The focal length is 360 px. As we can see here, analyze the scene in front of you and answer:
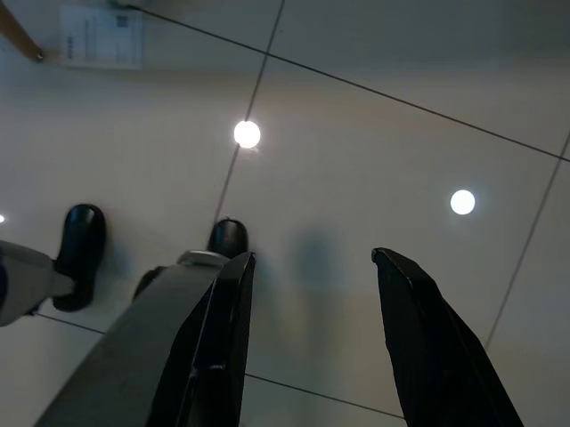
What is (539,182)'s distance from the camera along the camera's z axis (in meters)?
0.639

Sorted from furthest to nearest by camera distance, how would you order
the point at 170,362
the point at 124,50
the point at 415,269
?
1. the point at 124,50
2. the point at 415,269
3. the point at 170,362

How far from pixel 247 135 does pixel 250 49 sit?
14.5 cm

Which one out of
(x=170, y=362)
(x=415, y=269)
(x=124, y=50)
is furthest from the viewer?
(x=124, y=50)

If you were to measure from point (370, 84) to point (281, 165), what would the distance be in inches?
8.11

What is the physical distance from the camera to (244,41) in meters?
0.608

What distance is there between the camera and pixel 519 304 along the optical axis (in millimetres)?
656

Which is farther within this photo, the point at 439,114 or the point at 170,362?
the point at 439,114

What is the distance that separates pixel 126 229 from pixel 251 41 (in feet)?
1.264

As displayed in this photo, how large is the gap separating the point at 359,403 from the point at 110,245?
20.59 inches

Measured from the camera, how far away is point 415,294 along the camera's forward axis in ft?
0.271

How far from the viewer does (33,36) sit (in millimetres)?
588

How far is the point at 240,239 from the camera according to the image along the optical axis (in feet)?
2.004

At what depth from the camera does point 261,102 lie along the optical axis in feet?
2.009

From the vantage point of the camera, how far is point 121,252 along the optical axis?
2.030 feet

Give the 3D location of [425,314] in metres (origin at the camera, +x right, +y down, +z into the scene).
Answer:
(0.031, 0.023, 0.078)

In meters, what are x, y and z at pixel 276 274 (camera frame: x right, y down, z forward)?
(-0.015, 0.116, 0.628)

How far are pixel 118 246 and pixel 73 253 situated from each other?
0.067 meters

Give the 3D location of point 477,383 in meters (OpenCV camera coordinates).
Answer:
(0.035, 0.032, 0.066)

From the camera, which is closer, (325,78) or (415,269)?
(415,269)

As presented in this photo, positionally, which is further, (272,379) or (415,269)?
(272,379)

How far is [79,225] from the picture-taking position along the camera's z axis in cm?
58.8

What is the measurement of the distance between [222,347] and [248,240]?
1.838 ft
